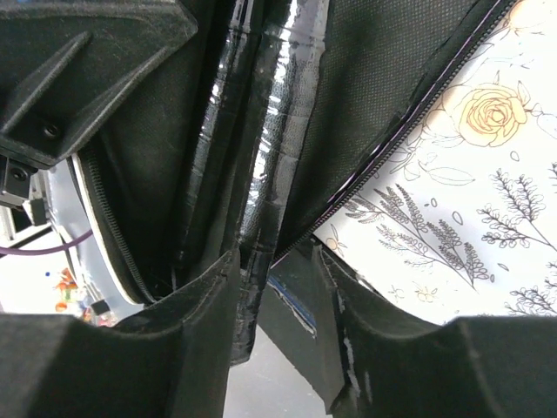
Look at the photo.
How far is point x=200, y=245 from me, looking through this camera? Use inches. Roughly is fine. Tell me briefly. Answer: The distance from the camera to point x=200, y=245 is 8 in.
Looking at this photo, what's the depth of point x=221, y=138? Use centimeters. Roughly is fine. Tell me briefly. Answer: Relative to the camera, point x=221, y=138 sits at a depth of 17 cm.
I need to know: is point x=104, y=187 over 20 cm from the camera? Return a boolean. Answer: false
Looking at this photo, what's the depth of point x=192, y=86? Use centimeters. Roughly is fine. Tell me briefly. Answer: The camera sees point x=192, y=86 at a depth of 15 cm.
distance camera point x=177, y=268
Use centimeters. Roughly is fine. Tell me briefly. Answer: Seen from the camera, point x=177, y=268 lies at a depth of 21 cm.
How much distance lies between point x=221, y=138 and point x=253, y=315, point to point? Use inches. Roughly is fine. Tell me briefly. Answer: Between point x=221, y=138 and point x=253, y=315, the distance is 3 in.
